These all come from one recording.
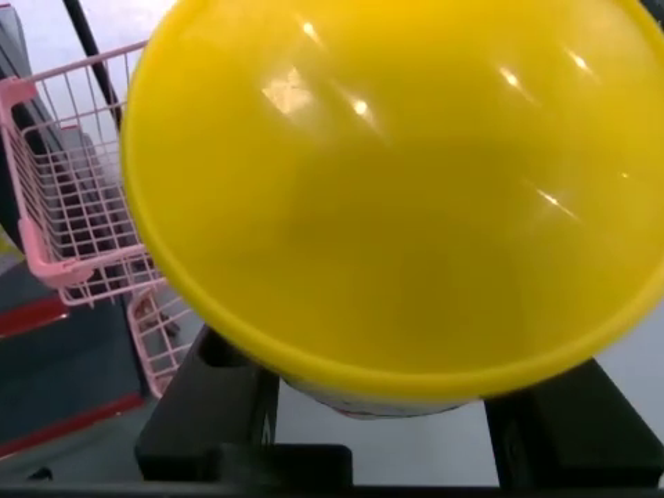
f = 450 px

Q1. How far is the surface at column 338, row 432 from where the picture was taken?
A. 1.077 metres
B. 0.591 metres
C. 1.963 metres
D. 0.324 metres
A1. A

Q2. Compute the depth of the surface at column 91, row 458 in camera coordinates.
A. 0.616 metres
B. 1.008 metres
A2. B

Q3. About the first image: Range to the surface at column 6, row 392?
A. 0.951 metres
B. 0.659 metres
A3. A

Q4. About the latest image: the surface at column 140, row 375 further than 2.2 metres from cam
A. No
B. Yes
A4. A

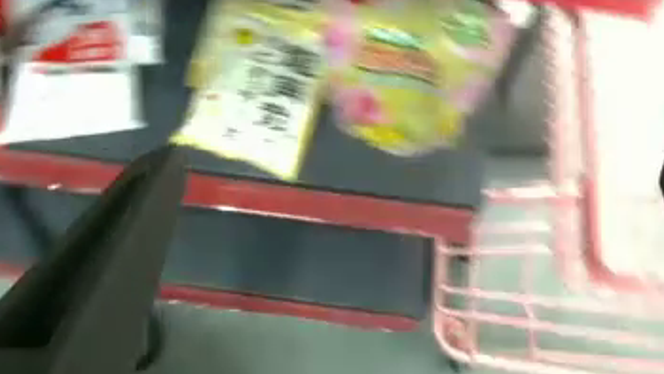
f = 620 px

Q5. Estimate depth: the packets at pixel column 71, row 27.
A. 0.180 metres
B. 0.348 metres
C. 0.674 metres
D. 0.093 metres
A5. C

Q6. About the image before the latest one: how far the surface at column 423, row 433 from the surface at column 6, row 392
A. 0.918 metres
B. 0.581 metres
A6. A

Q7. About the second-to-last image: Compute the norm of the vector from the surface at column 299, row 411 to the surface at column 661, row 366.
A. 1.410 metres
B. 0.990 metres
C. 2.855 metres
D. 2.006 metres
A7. B

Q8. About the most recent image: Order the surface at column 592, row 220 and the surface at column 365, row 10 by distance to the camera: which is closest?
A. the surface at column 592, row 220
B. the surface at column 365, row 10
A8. A

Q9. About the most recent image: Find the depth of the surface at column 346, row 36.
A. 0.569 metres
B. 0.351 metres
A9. A

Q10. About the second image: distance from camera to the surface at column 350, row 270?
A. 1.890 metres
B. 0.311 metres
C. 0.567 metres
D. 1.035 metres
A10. D

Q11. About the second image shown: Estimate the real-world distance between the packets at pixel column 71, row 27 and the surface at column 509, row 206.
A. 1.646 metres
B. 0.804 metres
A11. B

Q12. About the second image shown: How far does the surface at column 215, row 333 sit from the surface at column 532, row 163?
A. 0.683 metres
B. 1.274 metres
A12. A

